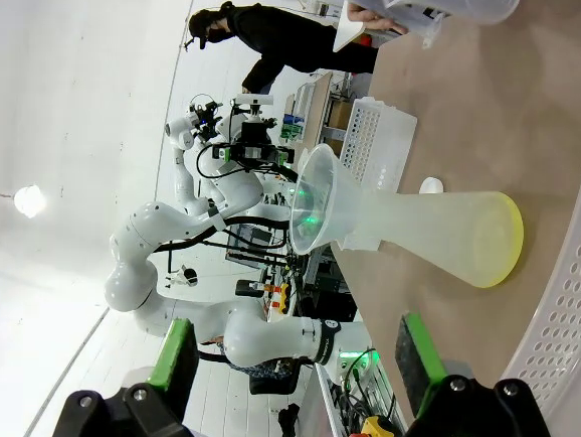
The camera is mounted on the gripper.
Looking at the solution at column 507, row 244 and point column 66, row 130, what sits nearer the lens is the solution at column 507, row 244.
Point column 298, row 131 lies at roughly 2.1 meters from the camera.
Point column 55, row 323 appears at a camera distance of 3.2 meters.
The distance from the camera to point column 11, row 80 is 3.3 meters.
In camera coordinates, point column 81, row 141 has a depth of 3.8 meters.
The estimated depth of point column 373, row 353 from the camera is 0.9 meters.
The estimated depth of point column 200, row 398 from the camera is 3.0 meters.
Point column 55, row 323 lies at a distance from the solution at column 507, row 244 of about 4.1 meters.
